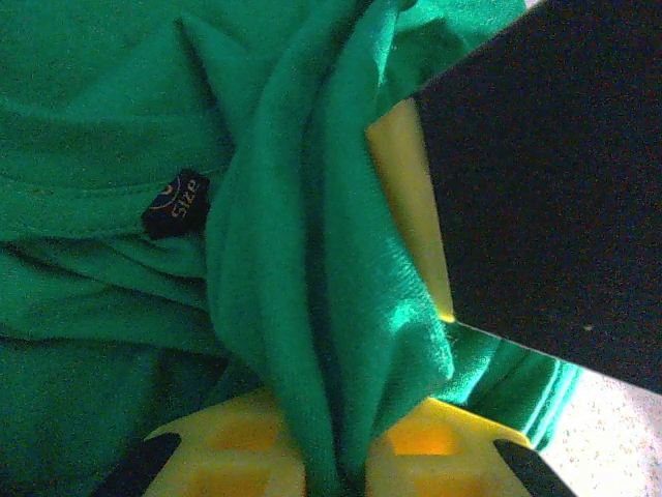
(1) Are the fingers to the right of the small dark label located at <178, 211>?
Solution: Yep
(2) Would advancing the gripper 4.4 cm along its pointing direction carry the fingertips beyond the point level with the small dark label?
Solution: Yep
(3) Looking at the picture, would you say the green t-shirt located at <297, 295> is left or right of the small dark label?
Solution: Right
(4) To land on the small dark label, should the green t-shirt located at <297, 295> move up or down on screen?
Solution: Up
